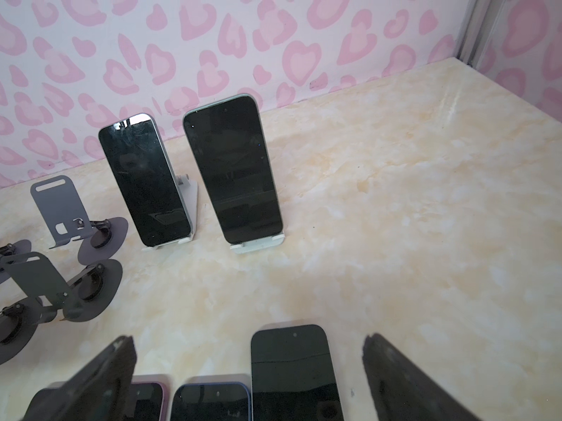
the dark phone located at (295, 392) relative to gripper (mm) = right: 39 / down: 119 / forward: 50
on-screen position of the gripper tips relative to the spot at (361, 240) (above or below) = below
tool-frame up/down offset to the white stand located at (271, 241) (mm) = down: 66
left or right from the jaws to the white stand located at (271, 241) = right
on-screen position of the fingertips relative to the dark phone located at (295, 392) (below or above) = above
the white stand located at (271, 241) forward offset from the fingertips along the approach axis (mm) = 177
